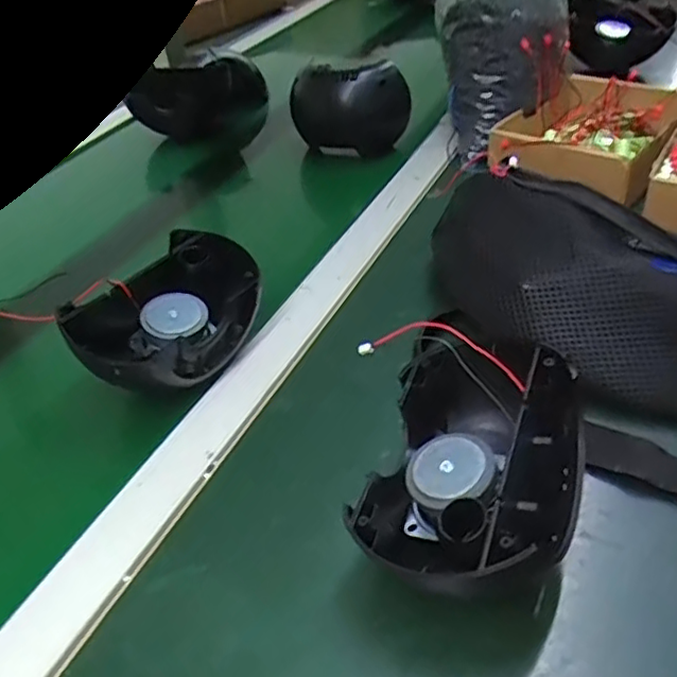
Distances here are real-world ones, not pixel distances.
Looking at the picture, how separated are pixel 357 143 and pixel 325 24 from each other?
746mm

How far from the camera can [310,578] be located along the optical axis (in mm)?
333

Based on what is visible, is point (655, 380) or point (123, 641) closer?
point (123, 641)

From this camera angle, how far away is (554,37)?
0.605 meters

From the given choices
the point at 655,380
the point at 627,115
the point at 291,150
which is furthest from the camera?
the point at 291,150

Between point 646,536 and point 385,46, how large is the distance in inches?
42.81

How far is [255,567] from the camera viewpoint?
340 mm

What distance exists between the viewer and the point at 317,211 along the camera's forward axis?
2.536 ft

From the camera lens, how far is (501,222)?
45.9 centimetres

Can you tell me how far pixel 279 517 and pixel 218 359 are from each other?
12.4cm

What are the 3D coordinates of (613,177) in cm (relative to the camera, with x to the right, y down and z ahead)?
(22.2, -13.0, 53.0)

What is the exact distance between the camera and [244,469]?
0.393m

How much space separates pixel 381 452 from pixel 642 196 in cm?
31.4

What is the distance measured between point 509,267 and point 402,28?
0.929m

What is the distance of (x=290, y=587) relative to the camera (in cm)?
33.0

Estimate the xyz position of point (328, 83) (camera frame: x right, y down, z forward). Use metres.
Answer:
(-0.010, -0.260, 0.670)

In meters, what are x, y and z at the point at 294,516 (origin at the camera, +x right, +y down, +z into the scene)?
(-0.024, 0.099, 0.365)

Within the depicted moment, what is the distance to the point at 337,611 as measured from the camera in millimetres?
316

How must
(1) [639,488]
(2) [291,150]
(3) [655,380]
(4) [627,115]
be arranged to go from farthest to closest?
(2) [291,150] > (4) [627,115] > (3) [655,380] > (1) [639,488]

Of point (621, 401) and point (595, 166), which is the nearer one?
point (621, 401)

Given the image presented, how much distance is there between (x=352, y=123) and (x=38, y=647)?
54.8cm

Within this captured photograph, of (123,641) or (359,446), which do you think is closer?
(123,641)

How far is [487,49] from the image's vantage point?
60.4 centimetres
